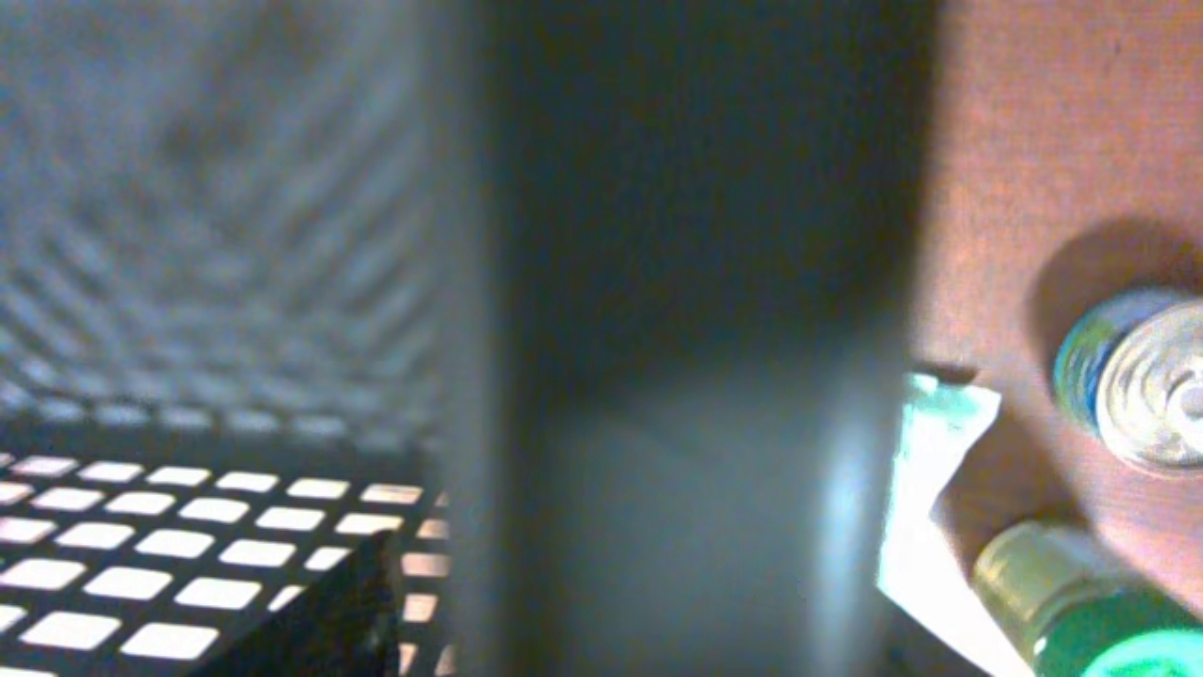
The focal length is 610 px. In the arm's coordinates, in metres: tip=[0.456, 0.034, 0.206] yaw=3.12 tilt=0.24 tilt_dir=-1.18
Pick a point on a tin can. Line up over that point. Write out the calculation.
Tin can: at (1130, 356)
Where the gripper would land: (640, 325)
Error right in the image ≈ 0.203 m
Error up in the image ≈ -0.004 m
Image right, in the arm's axes = (cos(yaw), sin(yaw)) = (cos(3.12), sin(3.12)) = (-1.000, 0.022)
Image up, in the arm's axes = (-sin(yaw), cos(yaw)) = (-0.022, -1.000)
Move = error right · image right + error up · image up = 0.203 · (-1.000, 0.022) + (-0.004) · (-0.022, -1.000) = (-0.203, 0.008) m
New position = tip + move = (0.456, 0.034) + (-0.203, 0.008) = (0.253, 0.042) m
Distance to move = √((-0.203)² + 0.008²) = 0.203 m
Lined up already (within 0.02 m)? 0.203 ≥ 0.02, so no
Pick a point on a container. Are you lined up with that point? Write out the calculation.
Container: at (1093, 623)
Where the gripper would land: (640, 325)
Error right in the image ≈ 0.181 m
Error up in the image ≈ -0.103 m
Image right, in the arm's axes = (cos(yaw), sin(yaw)) = (cos(3.12), sin(3.12)) = (-1.000, 0.022)
Image up, in the arm's axes = (-sin(yaw), cos(yaw)) = (-0.022, -1.000)
Move = error right · image right + error up · image up = 0.181 · (-1.000, 0.022) + (-0.103) · (-0.022, -1.000) = (-0.179, 0.107) m
New position = tip + move = (0.456, 0.034) + (-0.179, 0.107) = (0.277, 0.141) m
Distance to move = √((-0.179)² + 0.107²) = 0.209 m
Lined up (within 0.02 m)? 0.209 ≥ 0.02, so no
